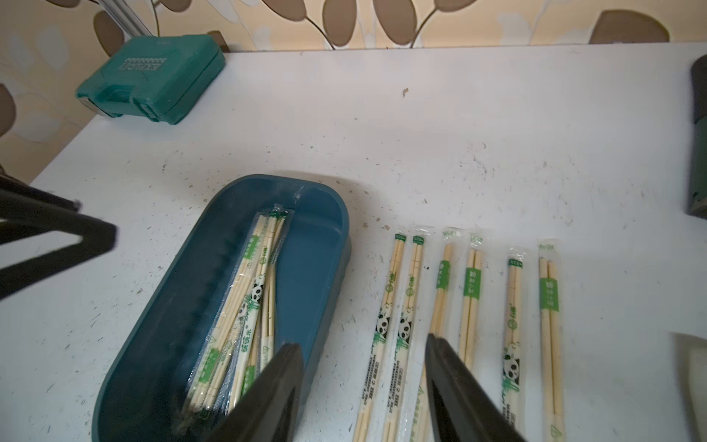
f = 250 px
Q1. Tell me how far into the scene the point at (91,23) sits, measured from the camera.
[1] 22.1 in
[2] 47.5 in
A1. [1] 22.1 in

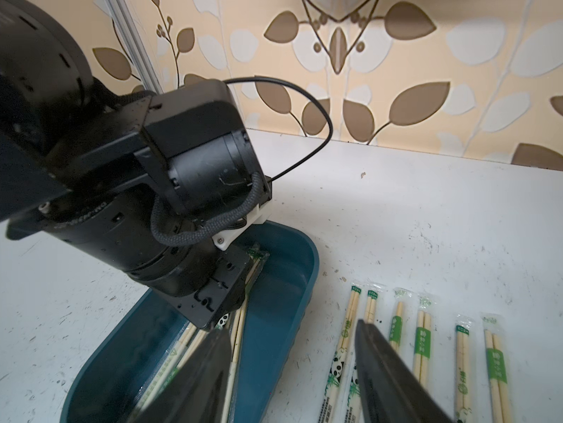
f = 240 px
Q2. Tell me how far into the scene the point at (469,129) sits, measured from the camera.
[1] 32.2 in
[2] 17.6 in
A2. [2] 17.6 in

